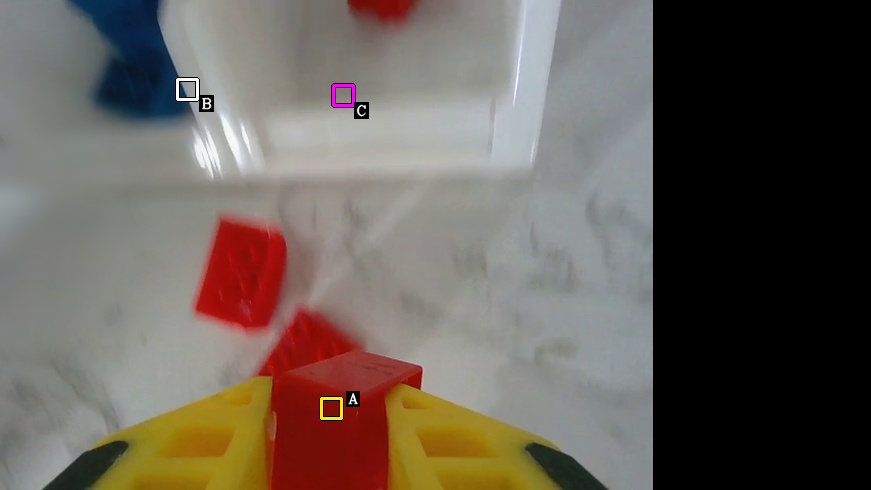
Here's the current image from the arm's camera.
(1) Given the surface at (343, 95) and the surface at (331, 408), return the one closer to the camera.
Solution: The surface at (331, 408).
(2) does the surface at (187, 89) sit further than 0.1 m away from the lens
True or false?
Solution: True.
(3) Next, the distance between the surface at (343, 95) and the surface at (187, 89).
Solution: 0.079 m.
